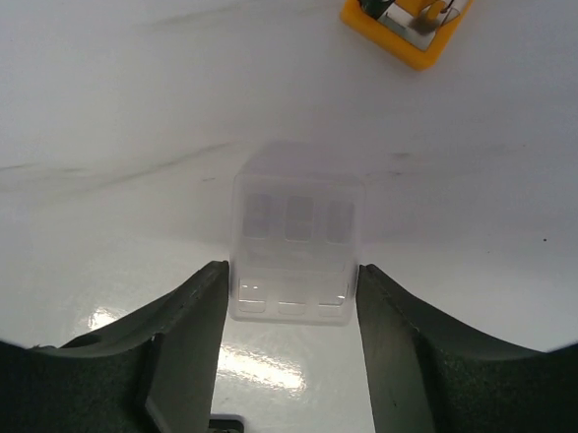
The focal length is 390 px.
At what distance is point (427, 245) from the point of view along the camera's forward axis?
0.163 metres

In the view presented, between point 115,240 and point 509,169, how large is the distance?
0.166 metres

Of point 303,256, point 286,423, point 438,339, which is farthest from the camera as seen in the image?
point 286,423

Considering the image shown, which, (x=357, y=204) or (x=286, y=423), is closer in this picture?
(x=357, y=204)

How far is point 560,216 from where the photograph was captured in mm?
160

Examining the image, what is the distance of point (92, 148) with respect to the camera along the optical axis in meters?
0.154

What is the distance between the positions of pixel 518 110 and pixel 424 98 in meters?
0.038

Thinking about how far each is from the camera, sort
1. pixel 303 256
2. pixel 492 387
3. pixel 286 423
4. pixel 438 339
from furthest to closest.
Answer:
pixel 286 423 > pixel 303 256 > pixel 438 339 > pixel 492 387

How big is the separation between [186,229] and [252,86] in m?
0.063

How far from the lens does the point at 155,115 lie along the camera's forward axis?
151 mm

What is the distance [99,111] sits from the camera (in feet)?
0.496

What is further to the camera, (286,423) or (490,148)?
(286,423)

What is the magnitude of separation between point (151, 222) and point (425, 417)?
0.127 m

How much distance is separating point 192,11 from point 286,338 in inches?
5.40

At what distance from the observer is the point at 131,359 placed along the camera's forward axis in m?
0.063

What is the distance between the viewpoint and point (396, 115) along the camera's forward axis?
151mm

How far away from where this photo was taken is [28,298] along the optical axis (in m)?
0.168

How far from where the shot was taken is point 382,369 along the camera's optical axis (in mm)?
105

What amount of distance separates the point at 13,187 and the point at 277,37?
0.121m

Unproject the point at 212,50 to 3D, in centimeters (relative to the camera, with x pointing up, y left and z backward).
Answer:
(6.2, 2.9, -14.6)

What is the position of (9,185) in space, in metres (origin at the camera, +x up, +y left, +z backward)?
(0.012, 0.112, -0.158)

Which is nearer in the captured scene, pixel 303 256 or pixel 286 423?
pixel 303 256

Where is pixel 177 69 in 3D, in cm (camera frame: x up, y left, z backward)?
(5.5, 4.2, -14.7)
